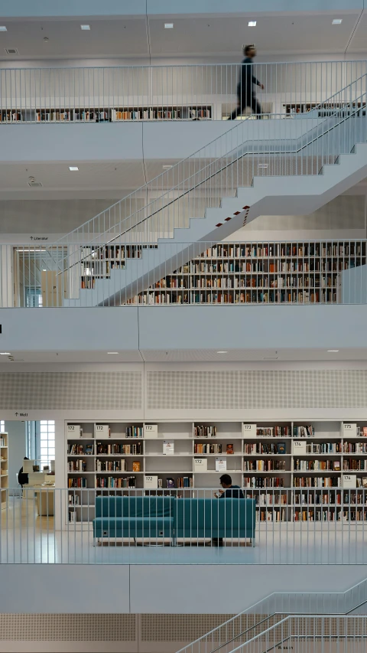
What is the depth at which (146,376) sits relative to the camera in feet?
38.4

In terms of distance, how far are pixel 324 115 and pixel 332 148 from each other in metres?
1.18

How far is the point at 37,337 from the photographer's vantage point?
931cm

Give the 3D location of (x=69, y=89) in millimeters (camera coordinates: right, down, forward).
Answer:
(-2136, -4459, 12195)

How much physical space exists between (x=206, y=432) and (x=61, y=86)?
705 centimetres

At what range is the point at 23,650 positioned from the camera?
1084 cm

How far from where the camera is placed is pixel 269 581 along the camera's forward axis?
8.46 m

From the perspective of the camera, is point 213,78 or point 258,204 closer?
point 258,204

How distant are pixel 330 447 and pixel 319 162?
4953mm

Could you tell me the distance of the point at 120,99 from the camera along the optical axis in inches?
484

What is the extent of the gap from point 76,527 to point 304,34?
964 cm

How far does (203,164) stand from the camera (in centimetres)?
1069

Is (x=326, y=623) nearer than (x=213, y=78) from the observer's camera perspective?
Yes

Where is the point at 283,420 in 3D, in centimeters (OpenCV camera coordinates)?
(178, 168, 1158)

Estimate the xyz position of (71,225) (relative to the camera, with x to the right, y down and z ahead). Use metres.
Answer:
(-2.12, -1.91, 12.24)

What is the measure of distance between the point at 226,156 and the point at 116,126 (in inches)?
74.1

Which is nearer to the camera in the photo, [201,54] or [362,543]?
[362,543]

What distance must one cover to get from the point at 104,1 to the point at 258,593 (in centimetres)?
975

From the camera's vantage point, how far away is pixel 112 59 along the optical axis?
1249 cm

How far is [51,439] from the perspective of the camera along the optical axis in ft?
57.2

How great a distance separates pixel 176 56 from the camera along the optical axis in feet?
40.9
